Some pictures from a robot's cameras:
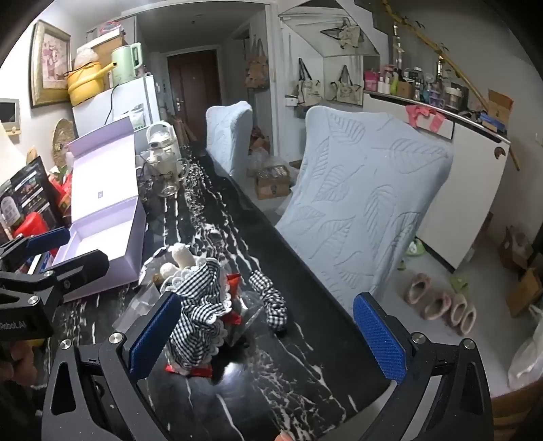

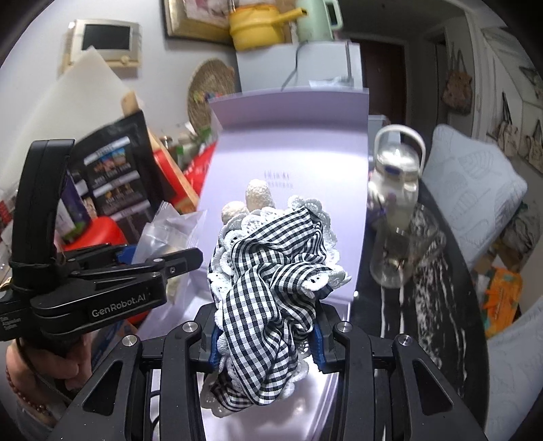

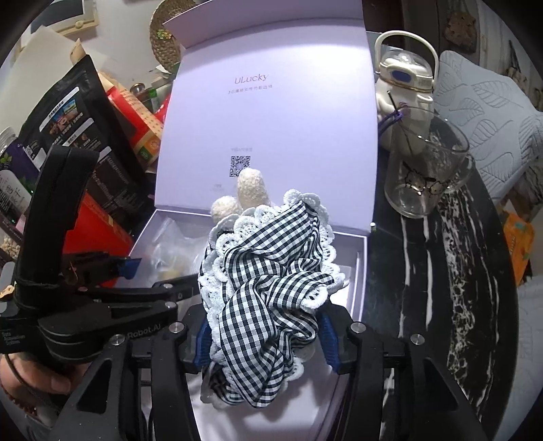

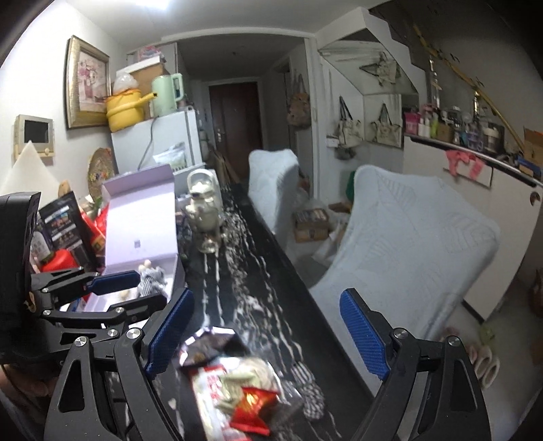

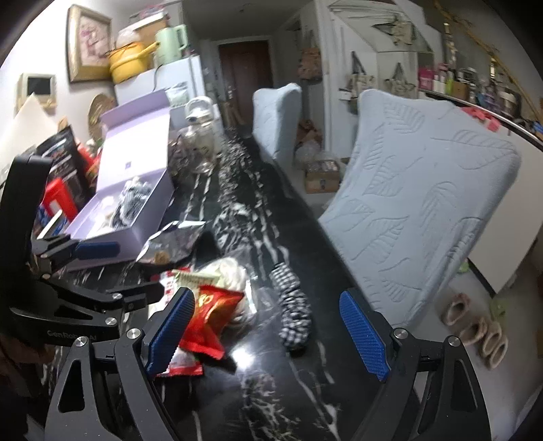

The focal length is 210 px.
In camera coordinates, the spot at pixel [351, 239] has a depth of 50.2 cm.
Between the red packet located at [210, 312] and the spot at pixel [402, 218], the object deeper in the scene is the spot at pixel [402, 218].
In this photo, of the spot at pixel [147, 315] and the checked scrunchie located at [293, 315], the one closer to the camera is the checked scrunchie located at [293, 315].
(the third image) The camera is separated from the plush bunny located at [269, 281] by 9.1 cm.
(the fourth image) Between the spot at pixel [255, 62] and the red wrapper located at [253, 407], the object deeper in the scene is the spot at pixel [255, 62].
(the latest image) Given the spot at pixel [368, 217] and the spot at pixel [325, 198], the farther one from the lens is the spot at pixel [325, 198].
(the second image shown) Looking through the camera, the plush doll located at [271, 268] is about 9.5 cm away.
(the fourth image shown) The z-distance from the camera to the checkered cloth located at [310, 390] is 20.8 cm.
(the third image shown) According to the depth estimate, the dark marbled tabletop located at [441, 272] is 16.4 cm from the camera.
